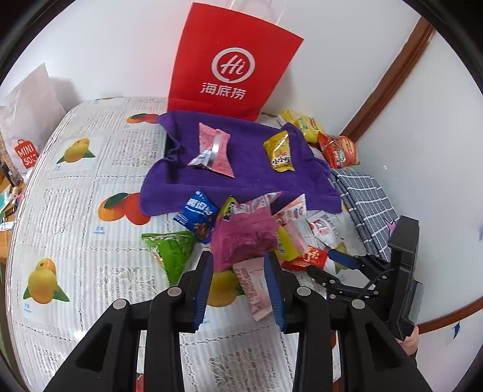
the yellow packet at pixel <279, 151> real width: 0.05 meters
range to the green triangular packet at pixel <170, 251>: 0.18 meters
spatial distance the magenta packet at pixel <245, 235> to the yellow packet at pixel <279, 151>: 0.21 meters
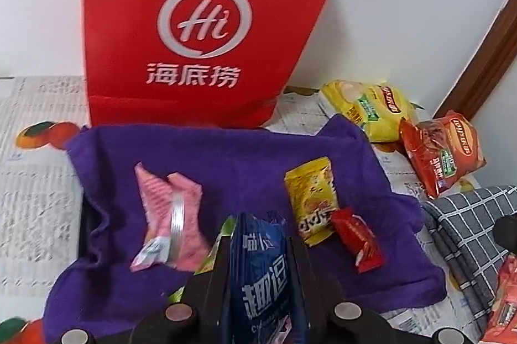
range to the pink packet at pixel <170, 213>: 0.25 meters
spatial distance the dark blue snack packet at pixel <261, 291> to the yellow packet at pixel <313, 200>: 0.24 meters
